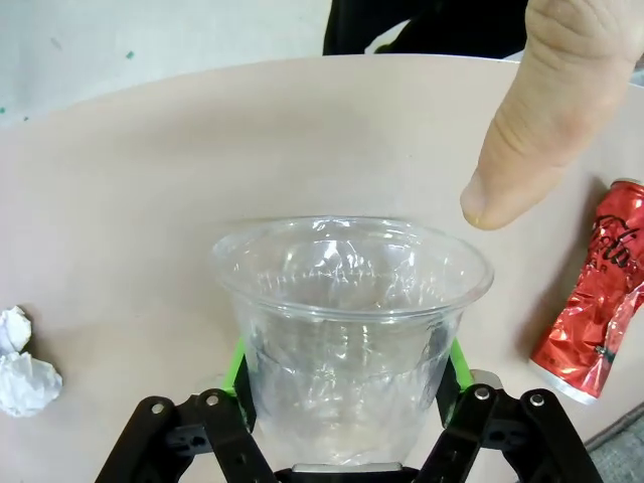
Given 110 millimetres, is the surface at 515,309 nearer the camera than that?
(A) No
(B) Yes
(A) No
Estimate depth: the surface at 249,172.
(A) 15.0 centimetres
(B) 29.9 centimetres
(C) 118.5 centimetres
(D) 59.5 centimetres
(A) 15.0 centimetres
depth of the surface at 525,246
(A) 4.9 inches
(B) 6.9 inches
(B) 6.9 inches
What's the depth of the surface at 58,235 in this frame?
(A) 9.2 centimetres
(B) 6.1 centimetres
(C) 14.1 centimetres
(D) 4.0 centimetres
(C) 14.1 centimetres
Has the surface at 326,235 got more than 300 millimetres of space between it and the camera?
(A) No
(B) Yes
(A) No
